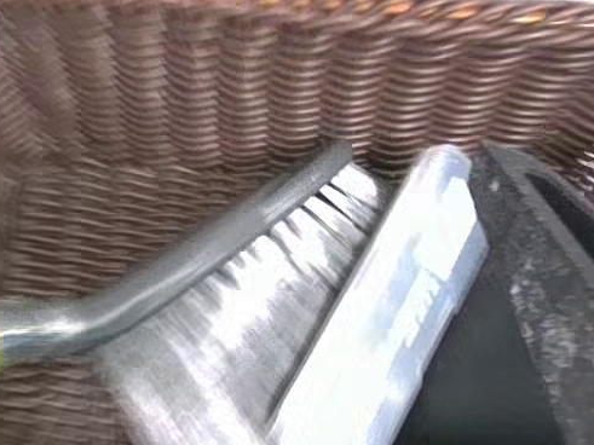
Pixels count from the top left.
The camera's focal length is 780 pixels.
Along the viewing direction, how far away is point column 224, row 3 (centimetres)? 26.8
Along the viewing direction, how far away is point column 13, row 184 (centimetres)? 32.9
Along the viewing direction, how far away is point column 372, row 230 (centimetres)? 31.1
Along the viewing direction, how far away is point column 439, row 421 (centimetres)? 28.5
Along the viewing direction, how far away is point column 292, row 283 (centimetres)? 28.7
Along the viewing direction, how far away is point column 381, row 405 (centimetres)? 27.8
